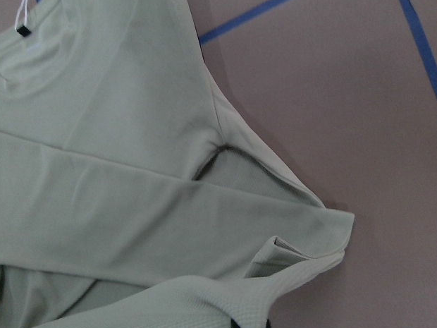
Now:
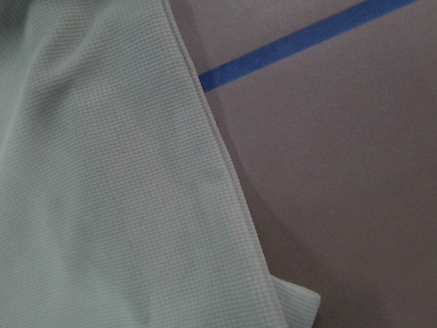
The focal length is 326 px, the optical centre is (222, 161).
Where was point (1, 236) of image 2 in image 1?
[151, 106]
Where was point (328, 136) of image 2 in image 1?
[311, 47]
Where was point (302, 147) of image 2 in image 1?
[299, 53]
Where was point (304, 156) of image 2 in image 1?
[299, 57]
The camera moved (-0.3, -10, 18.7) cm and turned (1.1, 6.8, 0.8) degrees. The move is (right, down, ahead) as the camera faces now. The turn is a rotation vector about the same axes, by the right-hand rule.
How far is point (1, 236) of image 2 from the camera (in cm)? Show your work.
In image 1: (151, 106)
Lens distortion: small
Corrected for the turn = (151, 106) rotated by (-1.1, -6.8, -0.8) degrees = (109, 112)
Parallax in y = 112 - 236 = -124 px
Pixels from centre = 112 - 161 = -49 px
Depth = (focal length * move down - pixels from centre * move ahead) / parallax = (326 * (-10) - (-49) * 18.7) / (-124) = (-3260 - (-916.3)) / (-124) = -2343.7 / (-124) = 18.9 cm
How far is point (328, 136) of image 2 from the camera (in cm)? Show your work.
In image 1: (311, 47)
Lens distortion: small
Corrected for the turn = (311, 47) rotated by (-1.1, -6.8, -0.8) degrees = (269, 56)
Parallax in y = 56 - 136 = -80 px
Pixels from centre = 56 - 161 = -105 px
Depth = (focal length * move down - pixels from centre * move ahead) / parallax = (326 * (-10) - (-105) * 18.7) / (-80) = (-3260 - (-1963.5)) / (-80) = -1296.5 / (-80) = 16.2 cm
